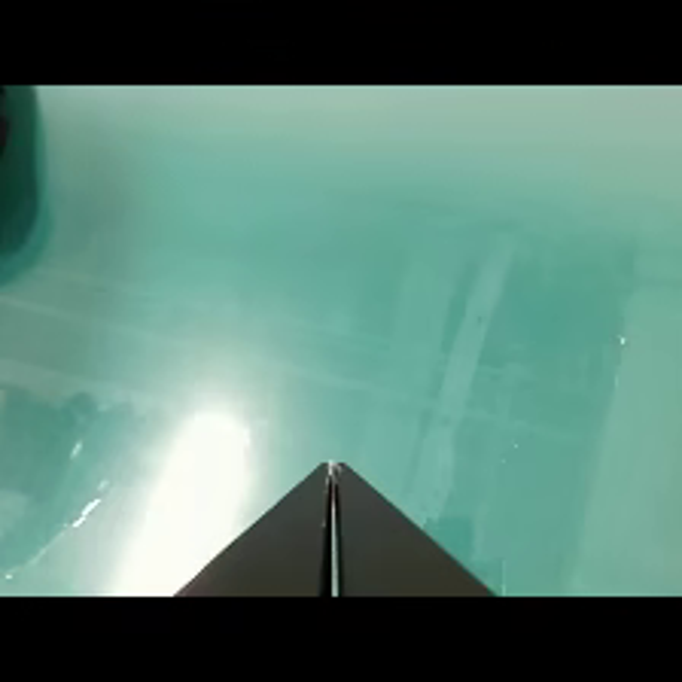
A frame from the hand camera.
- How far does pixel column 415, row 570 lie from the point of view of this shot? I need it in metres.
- Looks like 0.109 m.
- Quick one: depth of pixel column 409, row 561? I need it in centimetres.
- Looks like 11.3 cm.
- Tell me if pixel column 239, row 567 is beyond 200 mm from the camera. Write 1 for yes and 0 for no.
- 0
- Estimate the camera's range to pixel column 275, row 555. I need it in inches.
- It's roughly 4.6 in from the lens.
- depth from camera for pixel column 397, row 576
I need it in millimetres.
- 107 mm.
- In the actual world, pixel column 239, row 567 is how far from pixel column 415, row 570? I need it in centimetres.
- The distance is about 2.8 cm.
